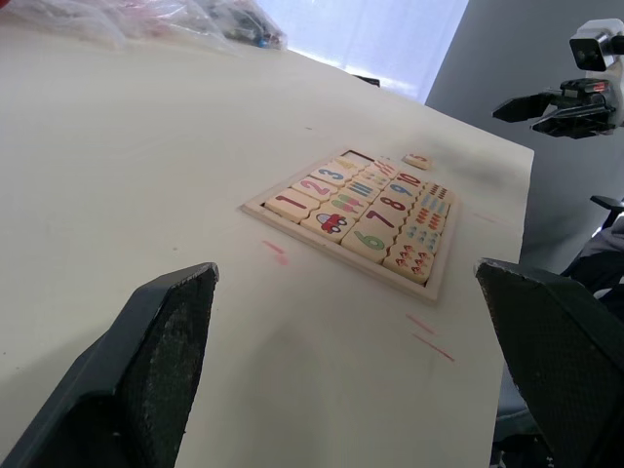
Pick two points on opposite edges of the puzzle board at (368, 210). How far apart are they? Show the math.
True size ≈ 13.0 cm
Endpoints: (295, 174), (449, 251)
Size in the image = √((449 − 295)² + (251 − 174)²) = 172 px
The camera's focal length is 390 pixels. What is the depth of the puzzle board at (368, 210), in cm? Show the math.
Distance = focal length × true size ÷ size in the image = 390 × 13.0 ÷ 172 = 29.5 cm
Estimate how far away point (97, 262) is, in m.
0.165
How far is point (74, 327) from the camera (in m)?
0.136
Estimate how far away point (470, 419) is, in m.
0.159
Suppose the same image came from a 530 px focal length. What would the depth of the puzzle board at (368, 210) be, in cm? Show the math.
Distance = focal length × true size ÷ size in the image = 530 × 13.0 ÷ 172 = 40.1 cm
